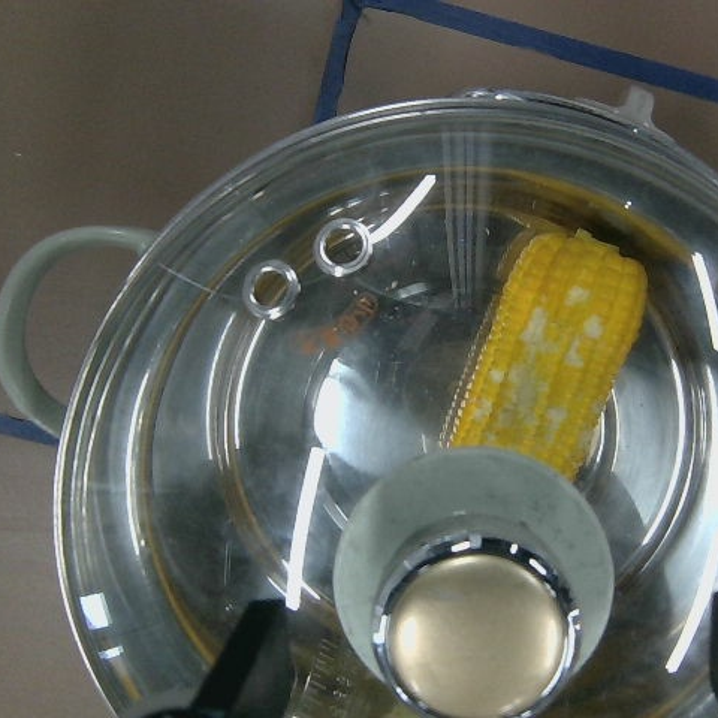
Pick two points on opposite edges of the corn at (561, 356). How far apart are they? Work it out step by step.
Physical size ≈ 4.6 cm
Edges: (490, 327), (613, 378)
Apparent size = √((613 − 490)² + (378 − 327)²) = 133 px
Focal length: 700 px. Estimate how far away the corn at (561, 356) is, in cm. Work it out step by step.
Distance from the camera = focal length × physical size ÷ apparent size = 700 × 4.6 ÷ 133 = 24.2 cm
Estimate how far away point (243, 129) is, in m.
0.319
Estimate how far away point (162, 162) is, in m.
0.323
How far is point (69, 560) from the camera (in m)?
0.207
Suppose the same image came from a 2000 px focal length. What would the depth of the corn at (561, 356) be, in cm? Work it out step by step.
Distance from the camera = focal length × physical size ÷ apparent size = 2000 × 4.6 ÷ 133 = 69.2 cm
